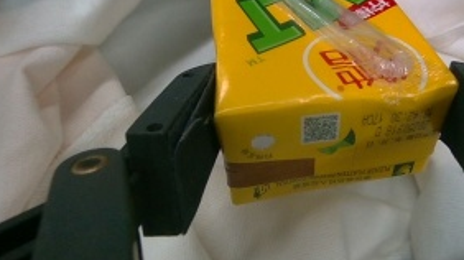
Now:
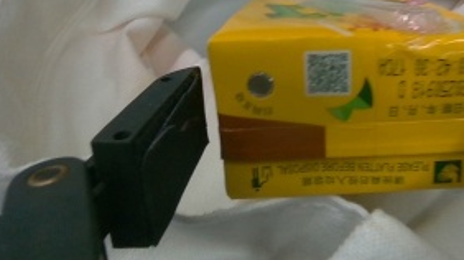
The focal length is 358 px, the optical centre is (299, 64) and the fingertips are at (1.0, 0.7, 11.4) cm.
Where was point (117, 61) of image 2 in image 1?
[8, 101]
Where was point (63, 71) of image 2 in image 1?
out of view
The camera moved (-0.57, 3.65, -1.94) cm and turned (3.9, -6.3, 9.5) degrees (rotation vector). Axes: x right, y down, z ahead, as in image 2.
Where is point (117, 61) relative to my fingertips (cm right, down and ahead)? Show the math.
In image 1: (8, 101)
Lens distortion: small
Corrected for the turn = (8, 101) rotated by (-3.9, 6.3, -9.5) degrees = (76, 164)
Parallax in y = 164 - 61 = 103 px
Pixels from centre = 164 - 64 = 100 px
Depth = (focal length * move down - pixels from centre * move ahead) / parallax = (358 * 3.65 - 100 * (-1.94)) / 103 = (1306.7 - (-194)) / 103 = 1500.7 / 103 = 14.6 cm
Right of the camera = (x - centre x) * depth / focal length = (117 - 299) * 14.6 / 358 = -7.4 cm
Down from the camera = (y - centre y) * depth / focal length = (61 - 64) * 14.6 / 358 = -0.1 cm
From the fingertips = (right, down, depth) - fingertips = (-7.4, -0.1, 14.6) - (1.0, 0.7, 11.4) = (-8.4, -0.8, 3.2) cm
Between the fingers? no
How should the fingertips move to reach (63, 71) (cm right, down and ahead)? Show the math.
In image 1: out of view, so can't triangulate
Estimated depth: about 12.9 cm
Right of the camera = (x - centre x) * depth / focal length = (63 - 299) * 12.9 / 358 = -8.5 cm
Down from the camera = (y - centre y) * depth / focal length = (71 - 64) * 12.9 / 358 = 0.3 cm
From the fingertips = (right, down, depth) - fingertips = (-8.5, 0.3, 12.9) - (1.0, 0.7, 11.4) = (-9.5, -0.4, 1.5) cm
Between the fingers? no
